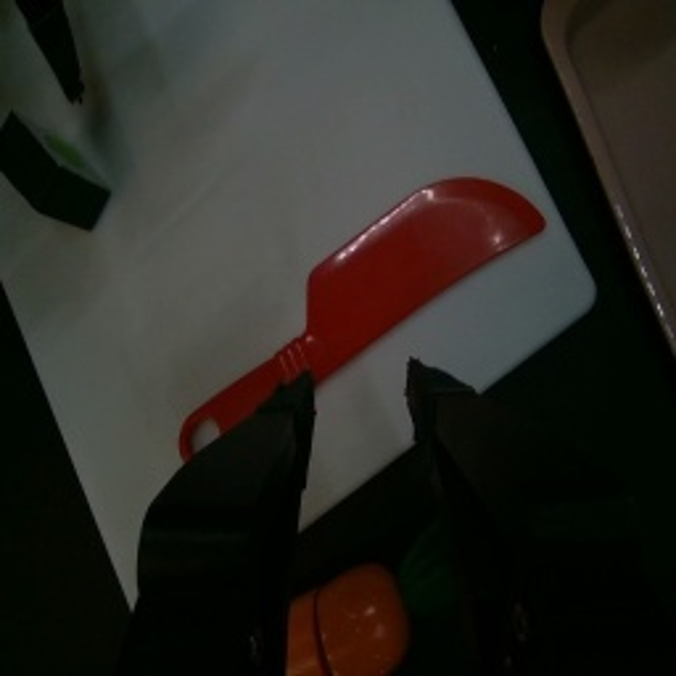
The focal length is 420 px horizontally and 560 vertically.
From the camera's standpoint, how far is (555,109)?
18.9 centimetres

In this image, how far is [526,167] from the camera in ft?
0.619

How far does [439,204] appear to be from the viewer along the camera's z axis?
0.194 m

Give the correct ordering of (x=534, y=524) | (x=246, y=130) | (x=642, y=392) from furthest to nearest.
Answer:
(x=246, y=130), (x=642, y=392), (x=534, y=524)

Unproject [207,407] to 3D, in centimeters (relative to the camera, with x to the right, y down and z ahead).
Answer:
(-6.7, 2.7, 21.0)

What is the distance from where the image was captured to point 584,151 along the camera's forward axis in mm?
186

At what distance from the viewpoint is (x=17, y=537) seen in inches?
9.06

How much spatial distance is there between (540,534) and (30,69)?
11.91 inches

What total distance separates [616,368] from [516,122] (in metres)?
0.095

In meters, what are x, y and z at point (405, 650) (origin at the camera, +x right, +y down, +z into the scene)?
(0.028, 0.101, 0.177)

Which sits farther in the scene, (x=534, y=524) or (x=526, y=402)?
(x=526, y=402)

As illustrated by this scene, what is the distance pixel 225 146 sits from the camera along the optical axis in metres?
0.214

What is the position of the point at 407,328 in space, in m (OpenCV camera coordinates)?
(0.032, -0.003, 0.195)

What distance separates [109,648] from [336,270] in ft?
0.634

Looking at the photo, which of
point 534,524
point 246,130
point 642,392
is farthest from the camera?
point 246,130

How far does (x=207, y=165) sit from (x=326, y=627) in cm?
17.7

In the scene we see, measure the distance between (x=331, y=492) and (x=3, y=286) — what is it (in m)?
0.207

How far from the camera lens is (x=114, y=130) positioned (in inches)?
8.88

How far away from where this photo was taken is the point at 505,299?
0.188 meters

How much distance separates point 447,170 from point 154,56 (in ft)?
0.535

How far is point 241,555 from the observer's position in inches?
2.77

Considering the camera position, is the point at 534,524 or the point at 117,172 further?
the point at 117,172
